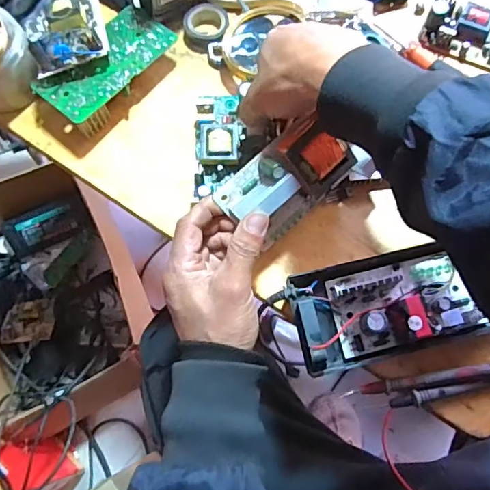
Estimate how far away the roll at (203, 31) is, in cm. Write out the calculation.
Edge pixels: (205, 2), (205, 52)
Physical size ≈ 5.4 cm
Size in pixels = 52 − 2 = 50 px
Focal length ≈ 490 px
Distance from the camera = focal length × physical size ÷ size in pixels = 490 × 5.4 ÷ 50 = 52.9 cm
